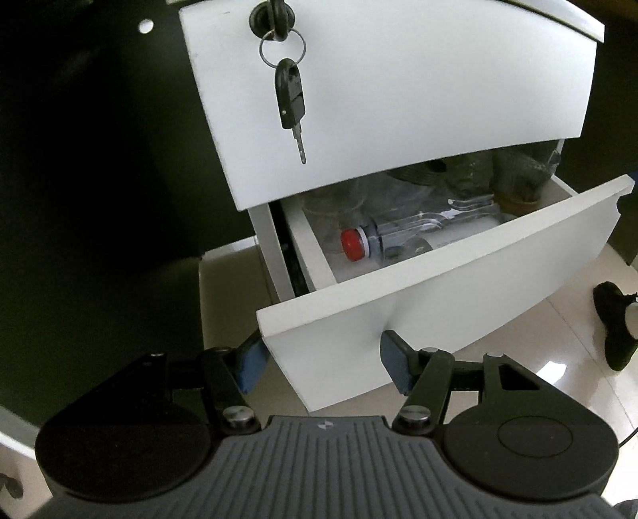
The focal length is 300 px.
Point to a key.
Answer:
(290, 100)

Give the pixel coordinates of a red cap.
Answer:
[353,244]

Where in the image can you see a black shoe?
[614, 319]

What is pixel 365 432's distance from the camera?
0.055 metres
